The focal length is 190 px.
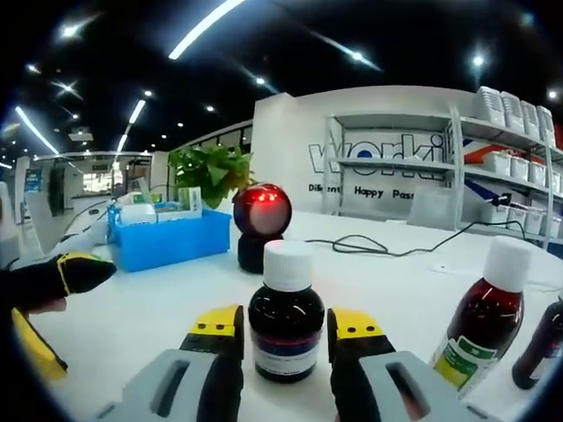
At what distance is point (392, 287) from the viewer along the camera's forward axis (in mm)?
234

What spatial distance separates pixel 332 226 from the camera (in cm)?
69.0

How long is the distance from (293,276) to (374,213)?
2.424 m

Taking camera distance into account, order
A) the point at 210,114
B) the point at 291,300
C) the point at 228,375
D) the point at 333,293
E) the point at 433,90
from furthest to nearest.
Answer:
the point at 210,114, the point at 433,90, the point at 333,293, the point at 291,300, the point at 228,375

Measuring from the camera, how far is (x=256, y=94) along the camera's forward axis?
10.200 feet

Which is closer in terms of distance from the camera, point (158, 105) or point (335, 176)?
point (335, 176)

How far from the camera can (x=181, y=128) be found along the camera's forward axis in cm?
447.8

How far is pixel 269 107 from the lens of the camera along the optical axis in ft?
10.184

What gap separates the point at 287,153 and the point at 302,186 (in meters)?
0.597

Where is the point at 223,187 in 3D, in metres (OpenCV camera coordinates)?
(-0.191, -0.078, 0.616)

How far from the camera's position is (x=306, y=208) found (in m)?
2.876

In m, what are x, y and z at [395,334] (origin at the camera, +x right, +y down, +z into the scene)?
(0.112, 0.122, 0.138)

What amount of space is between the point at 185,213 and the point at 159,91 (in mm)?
3861

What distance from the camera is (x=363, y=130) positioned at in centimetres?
228.4

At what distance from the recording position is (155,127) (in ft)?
13.606

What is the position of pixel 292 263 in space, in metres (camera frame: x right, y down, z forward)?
(0.006, 0.026, 0.094)

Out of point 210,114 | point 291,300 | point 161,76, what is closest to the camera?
point 291,300

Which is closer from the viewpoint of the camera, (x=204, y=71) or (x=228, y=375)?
(x=228, y=375)

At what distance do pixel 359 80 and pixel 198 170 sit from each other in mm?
2736

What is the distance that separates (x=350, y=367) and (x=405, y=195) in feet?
8.318

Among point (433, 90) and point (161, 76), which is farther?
point (161, 76)

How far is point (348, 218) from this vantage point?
2.963 feet

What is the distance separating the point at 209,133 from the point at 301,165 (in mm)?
3521
